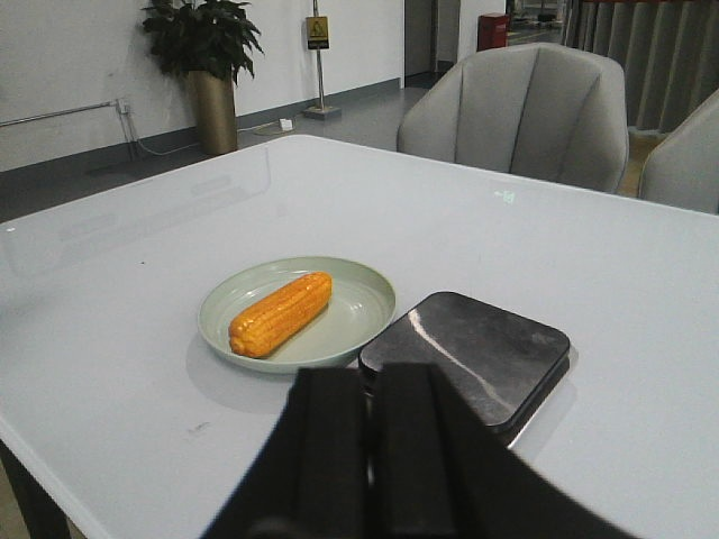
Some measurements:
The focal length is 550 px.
Relative to the corn at (x=267, y=322), how far left/right, up/down and forward/back is the plate at (x=361, y=309), using the camera's directions? Report lengths in inches.

3.3 to the right; 0.2 up; 2.9 forward

Estimate the width of the corn: is it above 3 inches? Reply YES or NO.

NO

